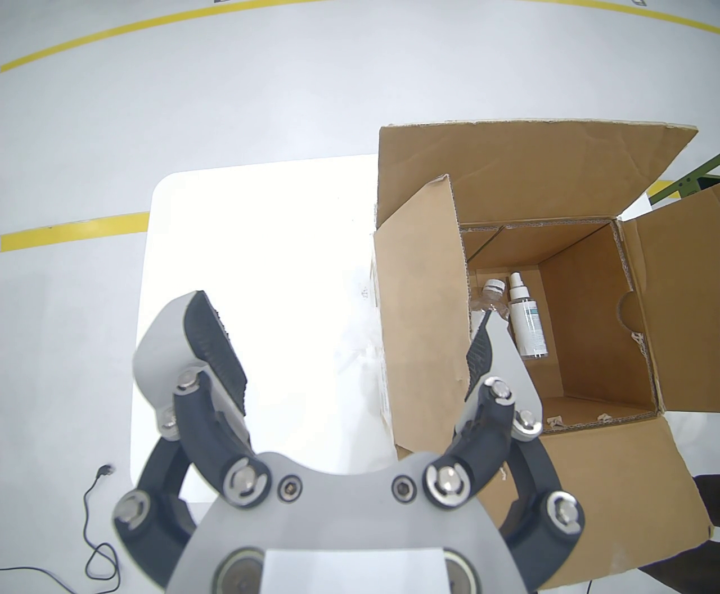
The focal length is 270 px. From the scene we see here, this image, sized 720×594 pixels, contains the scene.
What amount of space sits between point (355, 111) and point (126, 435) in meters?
1.732

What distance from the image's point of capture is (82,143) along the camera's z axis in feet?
4.157

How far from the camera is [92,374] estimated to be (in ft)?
3.392

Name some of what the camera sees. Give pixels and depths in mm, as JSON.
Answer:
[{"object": "spray bottle", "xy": [525, 321], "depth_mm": 414}, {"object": "box wall", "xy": [423, 314], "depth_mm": 229}]

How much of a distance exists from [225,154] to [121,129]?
0.612 meters

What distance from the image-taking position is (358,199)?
50.4 centimetres

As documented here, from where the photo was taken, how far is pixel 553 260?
0.423 m

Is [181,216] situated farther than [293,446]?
Yes

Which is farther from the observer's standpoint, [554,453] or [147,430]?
[147,430]

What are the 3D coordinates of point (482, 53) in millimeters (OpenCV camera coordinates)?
(736, -1364, 1381)

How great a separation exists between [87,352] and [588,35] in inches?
125.79

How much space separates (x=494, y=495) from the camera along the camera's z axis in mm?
234

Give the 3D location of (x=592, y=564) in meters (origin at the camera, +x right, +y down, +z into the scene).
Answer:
(0.202, 0.219, 0.190)

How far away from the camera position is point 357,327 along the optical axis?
0.458 m

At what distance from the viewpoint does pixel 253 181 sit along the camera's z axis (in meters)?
0.513

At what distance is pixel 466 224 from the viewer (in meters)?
0.315

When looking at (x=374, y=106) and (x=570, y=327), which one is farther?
(x=374, y=106)

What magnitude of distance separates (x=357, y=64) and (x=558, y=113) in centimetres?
106.5
